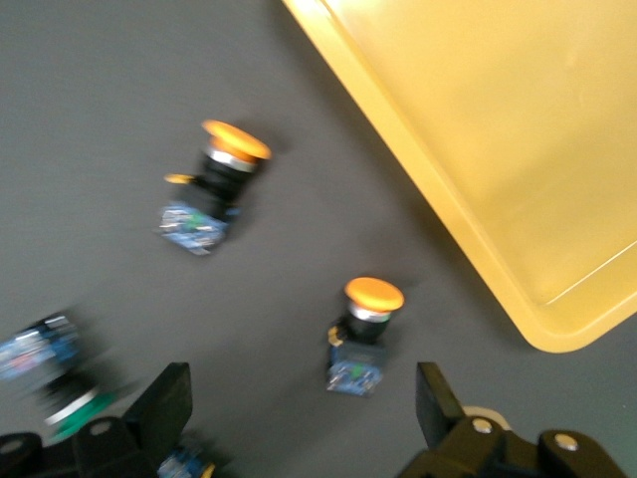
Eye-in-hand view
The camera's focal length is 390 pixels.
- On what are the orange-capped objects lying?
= On a plain grey surface
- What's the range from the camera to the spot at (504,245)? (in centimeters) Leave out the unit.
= 27.8
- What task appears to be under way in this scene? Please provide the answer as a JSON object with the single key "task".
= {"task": "picking up push-button switches, possibly to place them in the tray"}
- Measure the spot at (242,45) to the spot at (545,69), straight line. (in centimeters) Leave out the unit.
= 19.6
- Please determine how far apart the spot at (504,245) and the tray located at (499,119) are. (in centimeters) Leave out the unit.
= 8.9
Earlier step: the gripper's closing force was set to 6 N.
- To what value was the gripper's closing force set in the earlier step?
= The gripper's closing force was set to 6 N.
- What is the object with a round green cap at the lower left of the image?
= It appears to be a push-button switch with a black body.
